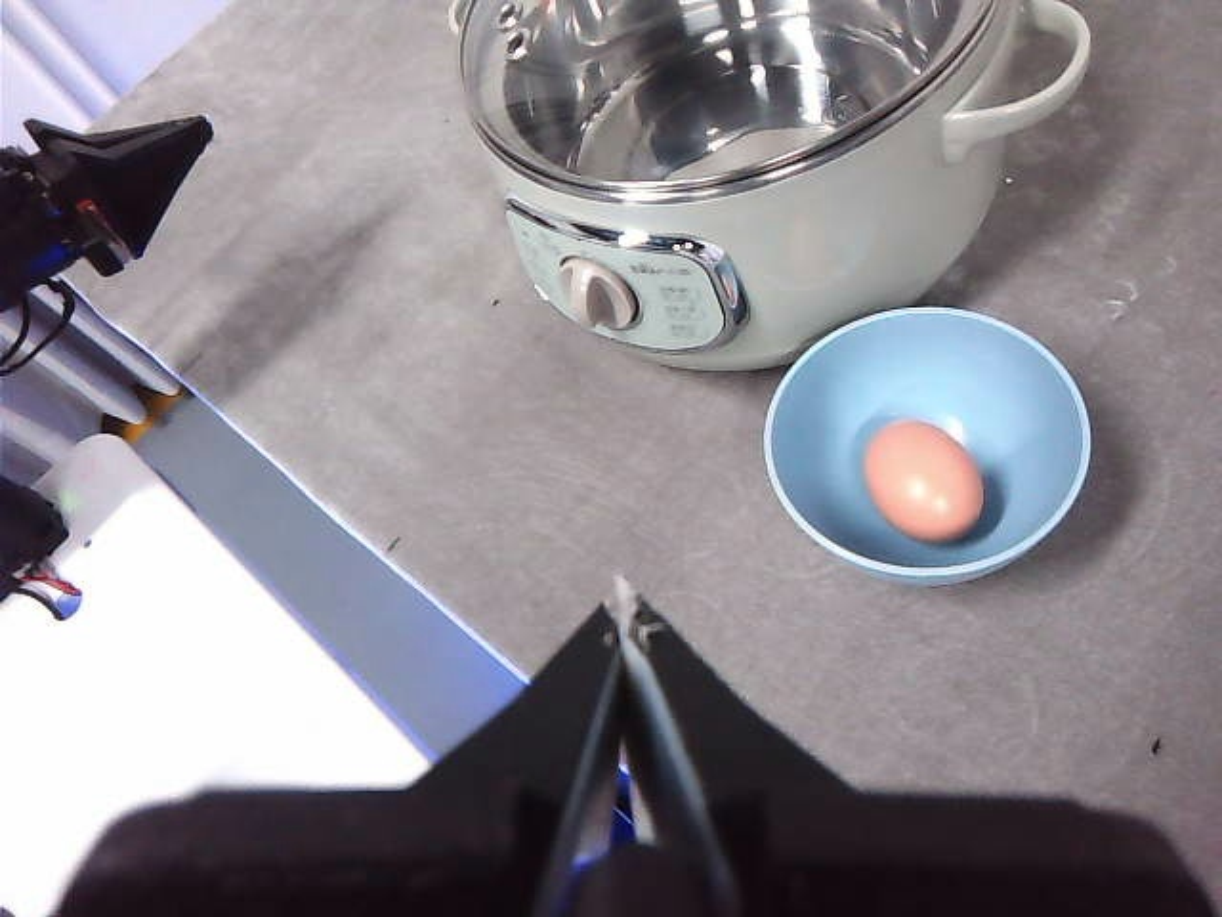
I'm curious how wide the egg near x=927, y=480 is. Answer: 5.5 cm
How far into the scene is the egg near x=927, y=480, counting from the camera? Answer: 34.7 cm
